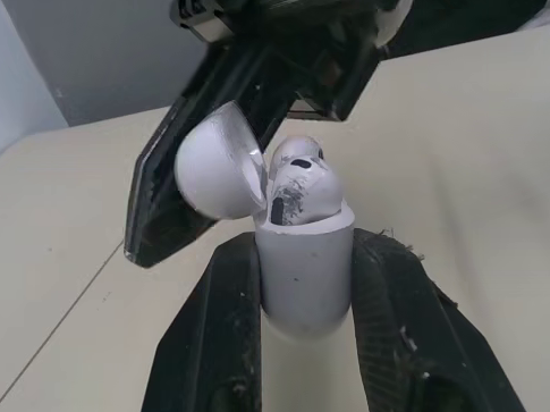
1. Jaw opening for the earbud located at x=307, y=194 (metres)?
0.013 meters
2. Give me the depth of the earbud located at x=307, y=194. In metres, please.
0.084 meters
